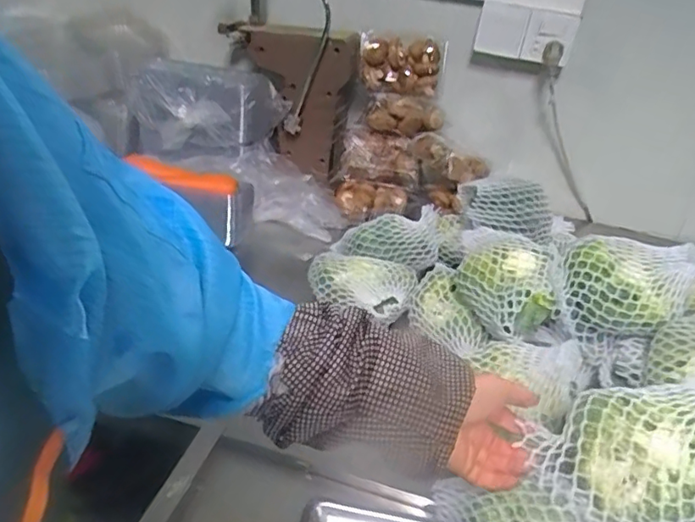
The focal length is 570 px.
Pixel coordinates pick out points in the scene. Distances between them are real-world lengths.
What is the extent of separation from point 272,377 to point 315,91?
687 millimetres

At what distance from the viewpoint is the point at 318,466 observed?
61.0 centimetres

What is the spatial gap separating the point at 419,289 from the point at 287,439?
1.188ft

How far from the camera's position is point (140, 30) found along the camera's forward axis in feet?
3.304

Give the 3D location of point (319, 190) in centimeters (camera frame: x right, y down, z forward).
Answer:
(-5.1, -12.8, 102.4)

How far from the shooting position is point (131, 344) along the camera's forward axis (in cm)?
30.2

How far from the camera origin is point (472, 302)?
26.97 inches

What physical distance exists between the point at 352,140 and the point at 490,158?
1.011ft

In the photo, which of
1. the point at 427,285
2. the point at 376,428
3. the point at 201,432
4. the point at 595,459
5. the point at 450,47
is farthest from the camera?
the point at 450,47

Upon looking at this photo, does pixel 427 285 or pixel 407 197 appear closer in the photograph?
pixel 427 285

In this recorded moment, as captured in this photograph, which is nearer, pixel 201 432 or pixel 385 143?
pixel 201 432

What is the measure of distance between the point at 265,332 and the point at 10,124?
0.233 m

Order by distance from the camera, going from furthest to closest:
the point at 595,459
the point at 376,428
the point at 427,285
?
the point at 427,285 > the point at 595,459 > the point at 376,428

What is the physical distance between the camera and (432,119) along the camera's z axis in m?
0.972

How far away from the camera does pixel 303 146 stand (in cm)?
105.9

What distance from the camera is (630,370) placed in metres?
0.609

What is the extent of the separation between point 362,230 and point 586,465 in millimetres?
457

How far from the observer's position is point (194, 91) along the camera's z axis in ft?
3.013

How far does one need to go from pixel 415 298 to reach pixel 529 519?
32.3 cm

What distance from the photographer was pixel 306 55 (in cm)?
93.4

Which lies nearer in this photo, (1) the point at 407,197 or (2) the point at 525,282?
(2) the point at 525,282

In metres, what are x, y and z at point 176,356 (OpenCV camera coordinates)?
(-0.098, 0.055, 0.326)

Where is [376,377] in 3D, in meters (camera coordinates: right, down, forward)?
(0.022, 0.087, 0.422)
